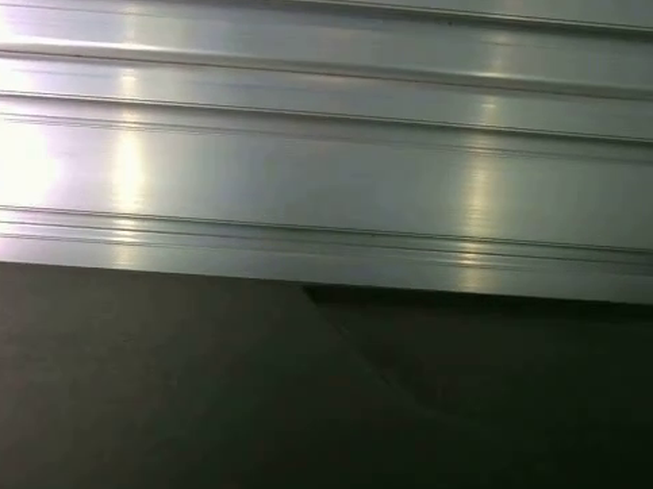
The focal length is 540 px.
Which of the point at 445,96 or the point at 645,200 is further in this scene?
the point at 645,200

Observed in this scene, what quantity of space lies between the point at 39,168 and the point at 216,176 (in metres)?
0.063

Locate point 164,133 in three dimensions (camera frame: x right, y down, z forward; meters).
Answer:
(-0.058, -0.040, 0.187)

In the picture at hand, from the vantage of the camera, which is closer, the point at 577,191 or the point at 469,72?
the point at 469,72

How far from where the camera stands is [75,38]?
0.180 metres

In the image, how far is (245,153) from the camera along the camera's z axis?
19.3cm

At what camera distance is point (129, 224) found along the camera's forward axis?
0.628 feet

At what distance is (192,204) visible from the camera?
19.3 cm

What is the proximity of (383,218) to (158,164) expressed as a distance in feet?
0.284

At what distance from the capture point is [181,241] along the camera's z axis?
199 millimetres

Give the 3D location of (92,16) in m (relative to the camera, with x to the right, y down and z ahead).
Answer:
(-0.081, -0.079, 0.180)

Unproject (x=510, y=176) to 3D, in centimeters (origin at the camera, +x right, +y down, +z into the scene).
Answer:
(7.1, -2.6, 21.3)

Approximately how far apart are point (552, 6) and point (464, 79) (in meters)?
0.041

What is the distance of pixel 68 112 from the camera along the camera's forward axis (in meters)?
0.182

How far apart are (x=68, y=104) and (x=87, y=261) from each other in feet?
0.188

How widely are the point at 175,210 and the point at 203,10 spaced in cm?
7.1

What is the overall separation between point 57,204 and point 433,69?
142 millimetres

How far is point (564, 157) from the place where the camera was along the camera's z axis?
213 mm

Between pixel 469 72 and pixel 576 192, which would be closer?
pixel 469 72

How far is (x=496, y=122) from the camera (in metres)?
0.201

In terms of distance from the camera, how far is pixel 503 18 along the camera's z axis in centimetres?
19.5
